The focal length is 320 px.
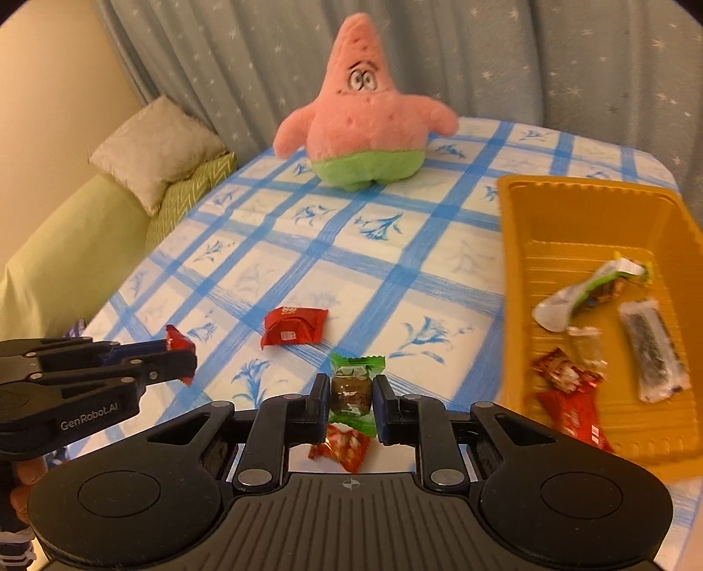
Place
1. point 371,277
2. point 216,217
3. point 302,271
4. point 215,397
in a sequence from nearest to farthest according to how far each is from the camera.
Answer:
point 215,397, point 371,277, point 302,271, point 216,217

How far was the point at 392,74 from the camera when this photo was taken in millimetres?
619

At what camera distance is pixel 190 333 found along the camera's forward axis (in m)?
0.367

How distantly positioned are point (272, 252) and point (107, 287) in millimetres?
1068

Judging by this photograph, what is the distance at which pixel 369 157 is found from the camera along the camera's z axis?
380 millimetres

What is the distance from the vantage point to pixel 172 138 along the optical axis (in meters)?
1.027

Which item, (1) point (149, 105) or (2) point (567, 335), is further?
(1) point (149, 105)

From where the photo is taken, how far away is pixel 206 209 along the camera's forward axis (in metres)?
0.572

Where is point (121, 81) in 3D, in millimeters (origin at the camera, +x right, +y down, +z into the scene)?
(-1088, -1060, 1009)

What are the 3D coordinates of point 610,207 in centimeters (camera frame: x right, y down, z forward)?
(25.8, -9.6, 24.0)

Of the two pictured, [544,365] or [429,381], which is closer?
[544,365]

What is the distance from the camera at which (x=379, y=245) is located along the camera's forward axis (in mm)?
365

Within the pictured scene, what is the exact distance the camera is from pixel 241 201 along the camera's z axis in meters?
0.541

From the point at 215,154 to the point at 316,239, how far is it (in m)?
1.019

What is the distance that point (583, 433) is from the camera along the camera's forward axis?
0.510ft

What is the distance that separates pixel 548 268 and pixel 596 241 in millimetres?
72

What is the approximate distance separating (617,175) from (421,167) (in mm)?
310

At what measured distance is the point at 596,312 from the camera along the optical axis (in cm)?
23.0

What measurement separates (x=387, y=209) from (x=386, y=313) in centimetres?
16.2

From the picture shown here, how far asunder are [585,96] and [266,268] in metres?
0.660

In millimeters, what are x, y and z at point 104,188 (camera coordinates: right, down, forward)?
(-965, -455, 972)

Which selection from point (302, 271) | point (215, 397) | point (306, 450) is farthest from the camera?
point (302, 271)

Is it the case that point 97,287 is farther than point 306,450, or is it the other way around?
point 97,287
